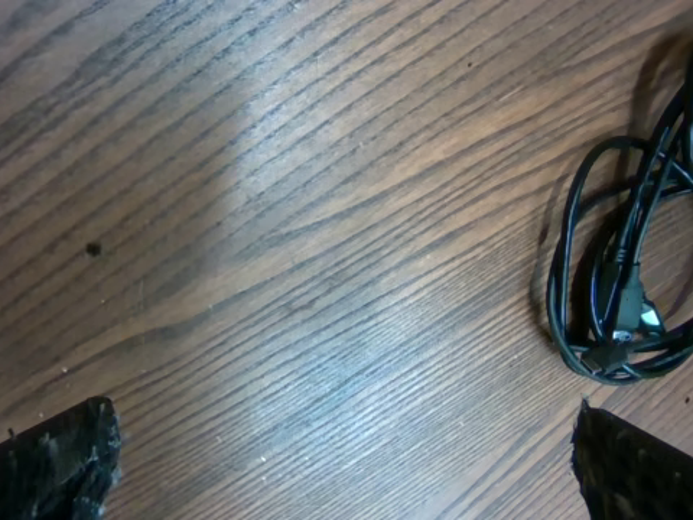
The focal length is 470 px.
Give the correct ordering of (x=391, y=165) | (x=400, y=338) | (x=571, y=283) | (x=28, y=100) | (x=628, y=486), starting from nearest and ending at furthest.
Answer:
(x=628, y=486), (x=28, y=100), (x=391, y=165), (x=400, y=338), (x=571, y=283)

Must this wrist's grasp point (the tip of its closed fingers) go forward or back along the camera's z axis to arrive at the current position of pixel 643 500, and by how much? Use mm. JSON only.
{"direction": "back", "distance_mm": 21}

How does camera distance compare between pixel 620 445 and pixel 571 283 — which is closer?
pixel 620 445

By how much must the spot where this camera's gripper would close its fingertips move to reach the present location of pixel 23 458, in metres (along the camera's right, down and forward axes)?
(-0.048, -0.005, -0.026)

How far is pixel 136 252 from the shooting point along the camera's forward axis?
166mm

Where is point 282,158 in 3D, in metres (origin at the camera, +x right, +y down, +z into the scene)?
(-0.023, -0.037, 0.172)

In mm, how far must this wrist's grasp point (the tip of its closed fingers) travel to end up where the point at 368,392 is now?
119

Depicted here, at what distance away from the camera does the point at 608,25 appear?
0.196 metres

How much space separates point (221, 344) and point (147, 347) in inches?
1.05

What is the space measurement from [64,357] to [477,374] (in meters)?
0.176

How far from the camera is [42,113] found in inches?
5.77

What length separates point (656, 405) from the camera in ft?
0.906

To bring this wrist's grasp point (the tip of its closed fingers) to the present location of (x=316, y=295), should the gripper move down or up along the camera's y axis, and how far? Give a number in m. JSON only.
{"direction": "up", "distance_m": 0.020}

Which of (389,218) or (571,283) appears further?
(571,283)

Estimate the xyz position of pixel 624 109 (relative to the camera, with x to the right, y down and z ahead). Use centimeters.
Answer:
(12.7, -6.9, 21.0)

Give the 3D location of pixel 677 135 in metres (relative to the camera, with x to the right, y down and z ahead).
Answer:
(0.148, -0.056, 0.205)

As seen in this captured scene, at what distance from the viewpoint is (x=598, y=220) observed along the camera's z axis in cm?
22.4

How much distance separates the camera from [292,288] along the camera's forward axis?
0.187m

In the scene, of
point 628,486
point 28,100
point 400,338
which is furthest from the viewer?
point 400,338

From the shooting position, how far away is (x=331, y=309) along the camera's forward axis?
0.194 m

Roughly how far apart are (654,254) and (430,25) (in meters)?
0.169

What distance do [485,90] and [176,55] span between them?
0.117 meters

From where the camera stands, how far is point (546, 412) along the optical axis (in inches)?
9.82

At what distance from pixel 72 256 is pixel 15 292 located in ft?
0.072

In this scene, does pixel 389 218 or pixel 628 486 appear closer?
pixel 628 486

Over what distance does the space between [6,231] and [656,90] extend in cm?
27.0

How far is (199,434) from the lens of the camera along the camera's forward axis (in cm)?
19.2
